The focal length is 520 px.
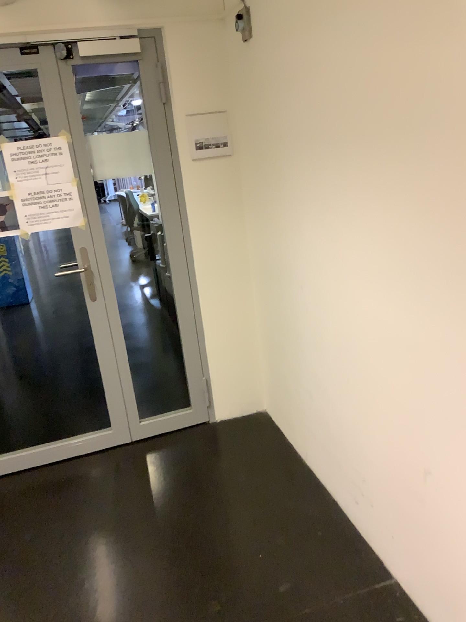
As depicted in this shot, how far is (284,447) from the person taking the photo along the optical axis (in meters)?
2.72

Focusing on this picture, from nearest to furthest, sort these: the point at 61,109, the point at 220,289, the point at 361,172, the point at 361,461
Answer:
the point at 361,172, the point at 361,461, the point at 61,109, the point at 220,289

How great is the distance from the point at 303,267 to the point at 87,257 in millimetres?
1149

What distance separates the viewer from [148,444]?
2900 millimetres

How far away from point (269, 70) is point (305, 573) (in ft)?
6.43

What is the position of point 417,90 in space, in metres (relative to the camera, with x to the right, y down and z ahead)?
(0.45, -0.52, 1.24)

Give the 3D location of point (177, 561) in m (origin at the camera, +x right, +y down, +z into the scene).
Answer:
(-0.22, 1.02, 2.05)

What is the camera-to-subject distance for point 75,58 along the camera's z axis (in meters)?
2.37

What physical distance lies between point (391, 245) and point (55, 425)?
2.39 m

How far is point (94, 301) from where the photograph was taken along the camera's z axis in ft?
8.81

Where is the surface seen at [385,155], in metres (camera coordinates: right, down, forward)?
(0.42, -0.41, 1.42)

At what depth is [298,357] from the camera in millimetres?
2393

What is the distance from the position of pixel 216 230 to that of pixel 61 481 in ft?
5.02

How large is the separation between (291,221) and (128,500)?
4.95ft

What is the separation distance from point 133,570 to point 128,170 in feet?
6.00

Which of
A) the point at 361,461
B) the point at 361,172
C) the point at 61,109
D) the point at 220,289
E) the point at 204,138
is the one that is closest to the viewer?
the point at 361,172

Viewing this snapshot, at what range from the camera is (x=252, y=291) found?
2.90m

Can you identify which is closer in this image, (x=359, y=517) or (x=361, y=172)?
(x=361, y=172)

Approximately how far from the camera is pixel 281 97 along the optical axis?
2.01 metres

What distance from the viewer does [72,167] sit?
249 cm

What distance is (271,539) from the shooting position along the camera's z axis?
211 cm

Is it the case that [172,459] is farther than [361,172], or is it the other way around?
[172,459]
